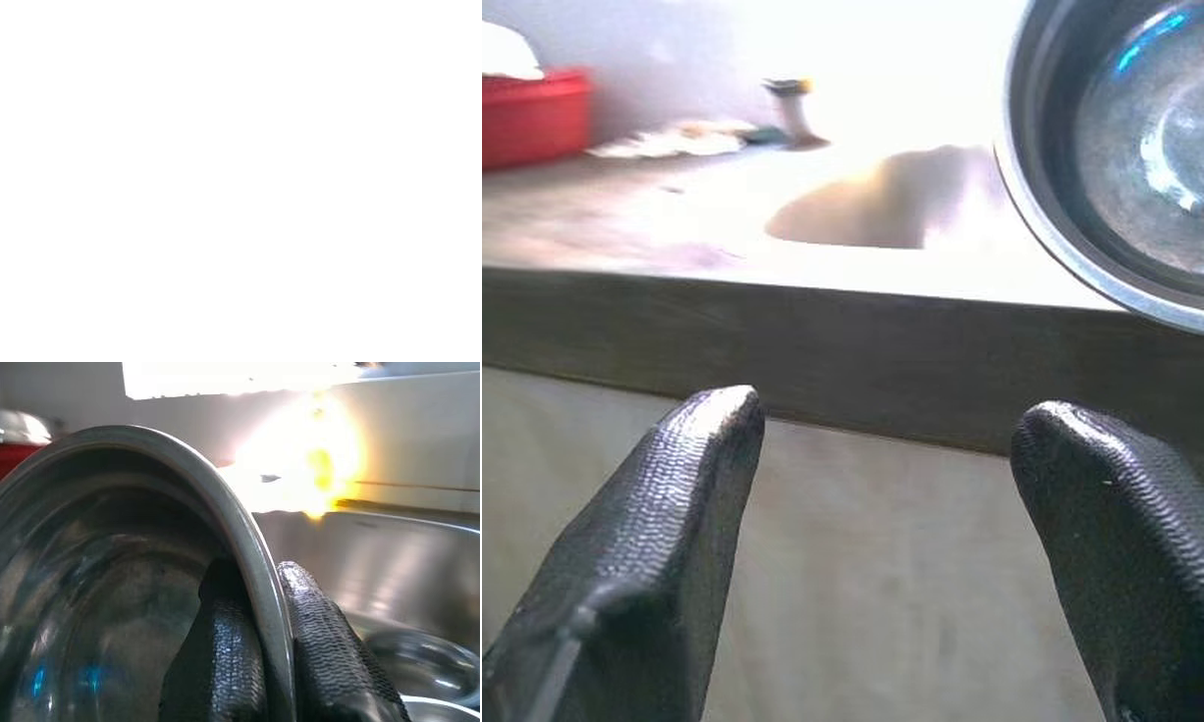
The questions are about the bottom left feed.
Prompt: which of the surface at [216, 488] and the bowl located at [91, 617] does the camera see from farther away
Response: bowl located at [91, 617]

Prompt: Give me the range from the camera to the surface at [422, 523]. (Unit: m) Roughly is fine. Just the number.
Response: 0.59

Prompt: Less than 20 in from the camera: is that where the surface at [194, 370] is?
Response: No

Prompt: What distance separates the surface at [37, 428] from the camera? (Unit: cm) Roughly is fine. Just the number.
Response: 89

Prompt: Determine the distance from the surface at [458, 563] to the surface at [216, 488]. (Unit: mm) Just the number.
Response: 572

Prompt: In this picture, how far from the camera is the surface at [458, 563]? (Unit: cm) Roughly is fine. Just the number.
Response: 56

